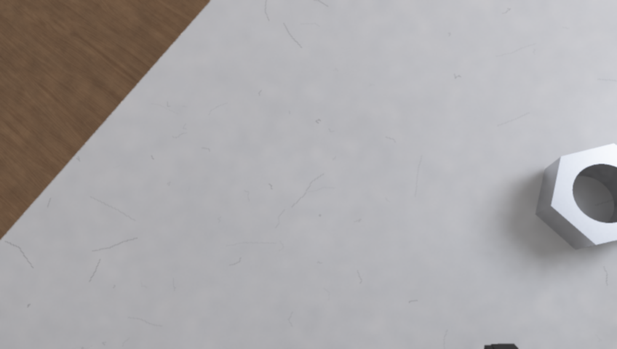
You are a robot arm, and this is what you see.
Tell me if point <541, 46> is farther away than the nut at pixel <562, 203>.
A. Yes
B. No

A

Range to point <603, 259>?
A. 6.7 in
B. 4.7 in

A

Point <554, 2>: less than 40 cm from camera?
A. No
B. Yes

B

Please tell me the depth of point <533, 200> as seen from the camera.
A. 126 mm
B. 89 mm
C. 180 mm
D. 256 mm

C

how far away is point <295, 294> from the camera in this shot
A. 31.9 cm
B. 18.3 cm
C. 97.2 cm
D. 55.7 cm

B

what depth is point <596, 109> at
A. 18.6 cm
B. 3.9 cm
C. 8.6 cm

A

